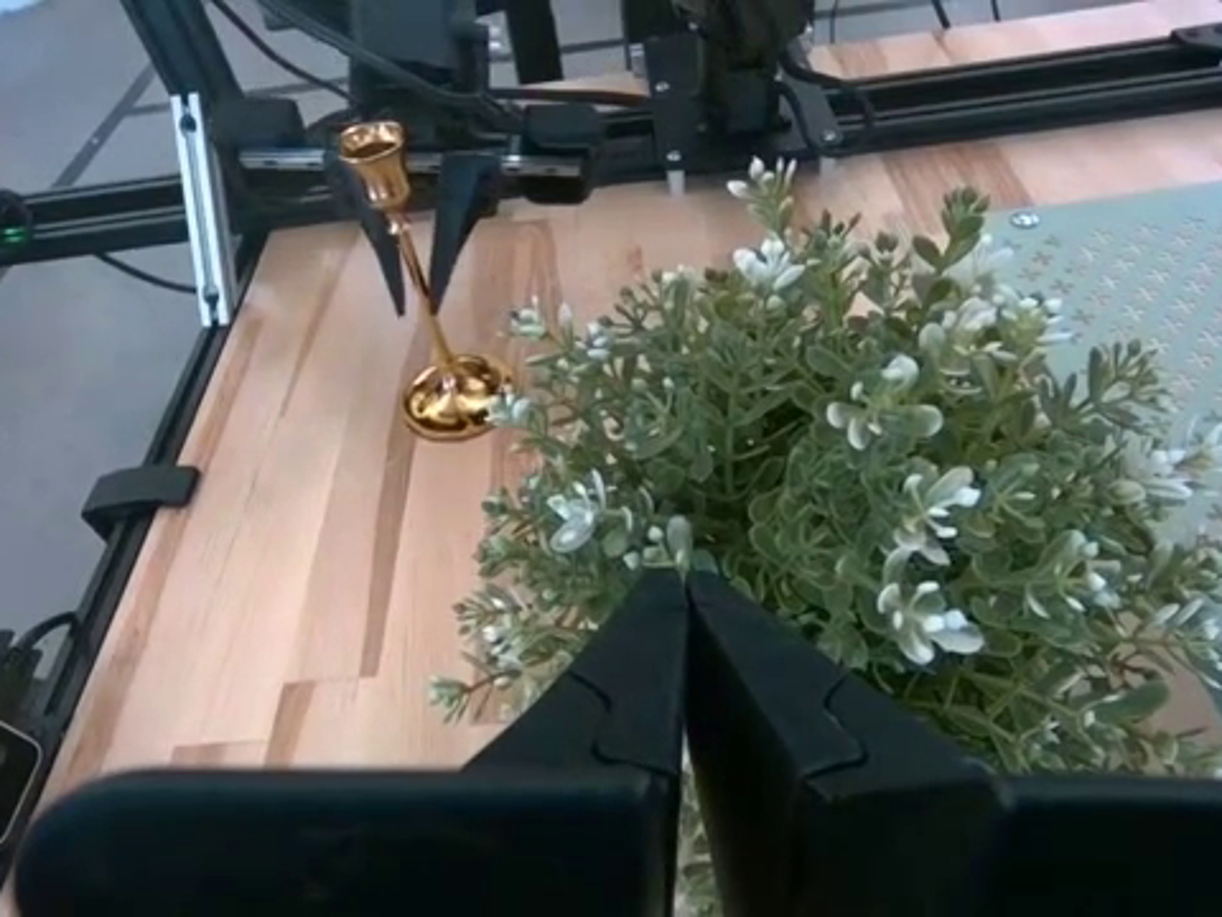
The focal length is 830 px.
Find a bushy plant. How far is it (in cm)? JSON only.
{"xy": [877, 411], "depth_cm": 13.9}
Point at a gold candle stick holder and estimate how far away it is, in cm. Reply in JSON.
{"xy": [454, 390], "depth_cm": 47.6}
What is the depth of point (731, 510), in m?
0.181
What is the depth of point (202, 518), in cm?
44.5
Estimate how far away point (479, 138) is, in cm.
41.4
